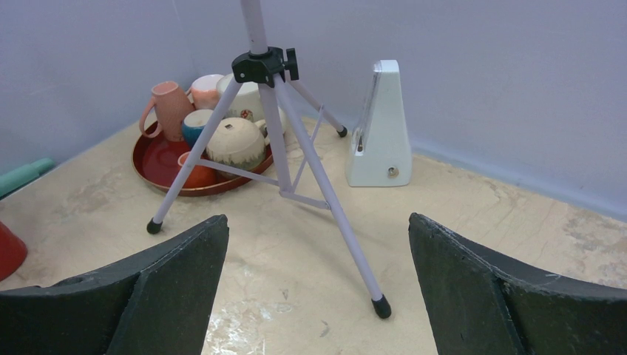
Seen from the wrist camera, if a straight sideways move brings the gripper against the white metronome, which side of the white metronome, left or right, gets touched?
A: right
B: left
B
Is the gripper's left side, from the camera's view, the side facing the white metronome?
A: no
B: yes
A
